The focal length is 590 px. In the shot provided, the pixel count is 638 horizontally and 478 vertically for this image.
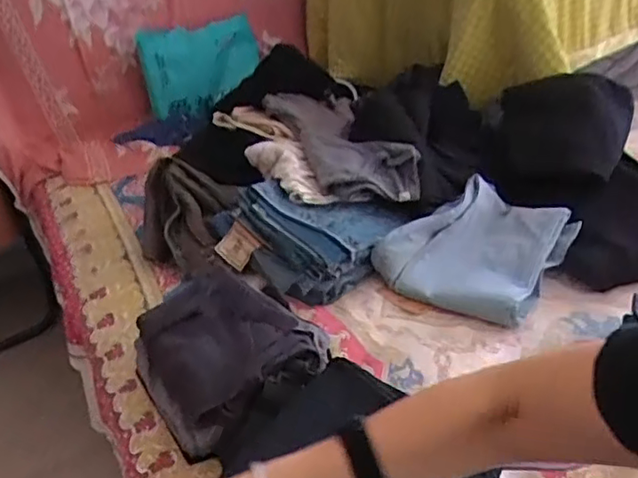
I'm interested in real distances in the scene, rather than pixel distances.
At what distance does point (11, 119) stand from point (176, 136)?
17.72 inches

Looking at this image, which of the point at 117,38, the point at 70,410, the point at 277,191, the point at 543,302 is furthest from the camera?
the point at 117,38

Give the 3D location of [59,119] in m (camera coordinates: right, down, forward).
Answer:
(-0.657, -0.302, 1.488)

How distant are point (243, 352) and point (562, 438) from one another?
1.332ft

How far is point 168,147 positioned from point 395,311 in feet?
2.493

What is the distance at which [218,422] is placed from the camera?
0.671m

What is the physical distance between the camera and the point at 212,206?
3.352 feet

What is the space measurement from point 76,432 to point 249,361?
31.77 inches

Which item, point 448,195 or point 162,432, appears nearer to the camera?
point 162,432

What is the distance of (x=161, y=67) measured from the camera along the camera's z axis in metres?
1.472

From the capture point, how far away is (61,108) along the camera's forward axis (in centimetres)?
147.2

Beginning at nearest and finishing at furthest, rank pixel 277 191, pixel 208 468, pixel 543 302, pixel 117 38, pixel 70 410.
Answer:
pixel 208 468, pixel 543 302, pixel 277 191, pixel 70 410, pixel 117 38

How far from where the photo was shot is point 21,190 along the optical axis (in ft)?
4.580

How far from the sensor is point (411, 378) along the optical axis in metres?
0.793

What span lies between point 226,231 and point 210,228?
3.2 centimetres

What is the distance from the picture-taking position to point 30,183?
1.361 metres

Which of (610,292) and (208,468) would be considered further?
(610,292)

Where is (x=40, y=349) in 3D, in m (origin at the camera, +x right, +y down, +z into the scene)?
(-0.743, 0.295, 1.569)

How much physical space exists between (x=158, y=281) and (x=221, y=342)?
1.016ft

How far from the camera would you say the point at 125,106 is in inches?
59.41

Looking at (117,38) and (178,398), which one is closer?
(178,398)

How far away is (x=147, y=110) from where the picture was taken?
1.545 metres

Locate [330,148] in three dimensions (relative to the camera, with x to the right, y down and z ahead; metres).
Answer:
(0.022, -0.169, 1.100)
